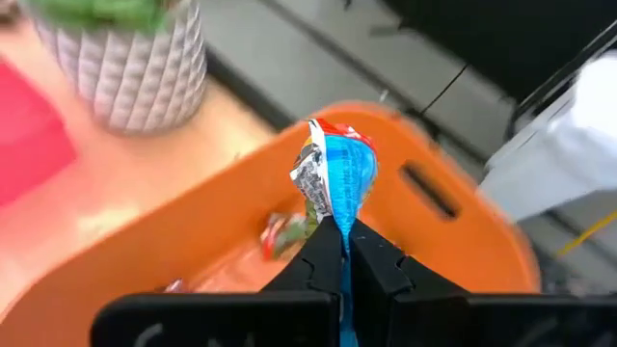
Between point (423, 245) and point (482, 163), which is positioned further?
point (482, 163)

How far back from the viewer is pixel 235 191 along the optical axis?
0.707 feet

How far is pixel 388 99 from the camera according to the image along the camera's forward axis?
1568mm

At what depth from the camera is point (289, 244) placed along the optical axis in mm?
285

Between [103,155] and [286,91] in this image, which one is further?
[286,91]

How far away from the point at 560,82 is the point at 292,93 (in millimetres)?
1255

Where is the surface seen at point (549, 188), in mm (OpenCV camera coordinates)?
(865, 47, 1115)

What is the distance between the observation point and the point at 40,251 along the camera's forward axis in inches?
10.05

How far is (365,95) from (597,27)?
0.963m

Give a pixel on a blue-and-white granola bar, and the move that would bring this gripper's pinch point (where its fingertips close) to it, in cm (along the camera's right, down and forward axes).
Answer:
[332,181], offset (-0.4, -1.7, -1.1)

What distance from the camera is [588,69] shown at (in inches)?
40.08

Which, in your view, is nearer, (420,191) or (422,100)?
(420,191)

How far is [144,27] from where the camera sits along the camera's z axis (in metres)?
0.224

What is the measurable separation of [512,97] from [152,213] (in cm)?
192.5

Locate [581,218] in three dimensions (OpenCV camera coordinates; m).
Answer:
(1.246, 0.197, 1.416)

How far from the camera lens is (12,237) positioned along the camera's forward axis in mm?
256

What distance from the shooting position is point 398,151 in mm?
251

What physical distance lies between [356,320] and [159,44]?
0.820 ft
